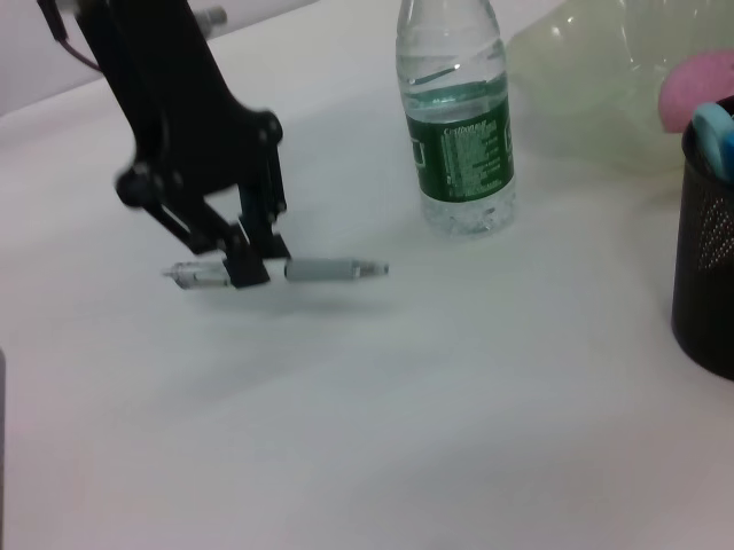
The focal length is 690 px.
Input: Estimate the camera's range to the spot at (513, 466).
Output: ~30 cm.
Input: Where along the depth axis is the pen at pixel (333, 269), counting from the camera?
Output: ~36 cm.
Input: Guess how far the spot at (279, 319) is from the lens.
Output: ~41 cm.
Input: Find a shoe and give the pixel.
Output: No shoe visible.
